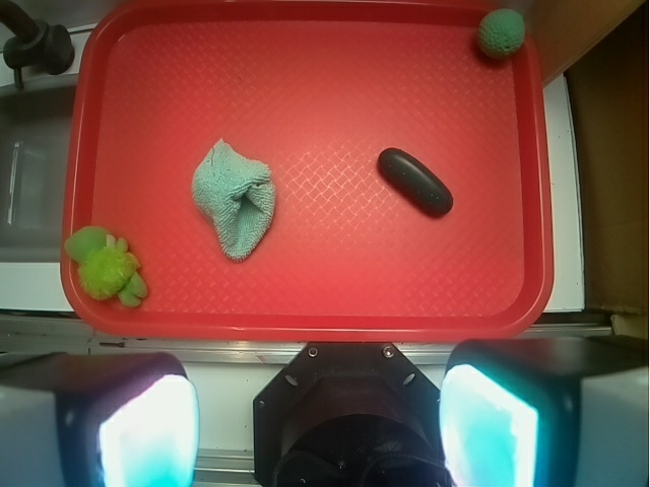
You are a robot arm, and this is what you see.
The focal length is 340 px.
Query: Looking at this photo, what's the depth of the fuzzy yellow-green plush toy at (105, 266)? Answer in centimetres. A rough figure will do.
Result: 27 centimetres.
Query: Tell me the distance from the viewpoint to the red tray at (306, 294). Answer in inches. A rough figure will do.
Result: 11 inches.
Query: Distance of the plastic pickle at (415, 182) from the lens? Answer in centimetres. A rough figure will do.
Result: 27 centimetres.
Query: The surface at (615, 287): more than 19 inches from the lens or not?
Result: No.
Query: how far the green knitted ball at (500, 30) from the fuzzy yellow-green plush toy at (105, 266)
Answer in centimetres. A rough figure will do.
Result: 39 centimetres.
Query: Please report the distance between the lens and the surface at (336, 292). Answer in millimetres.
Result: 289 millimetres.
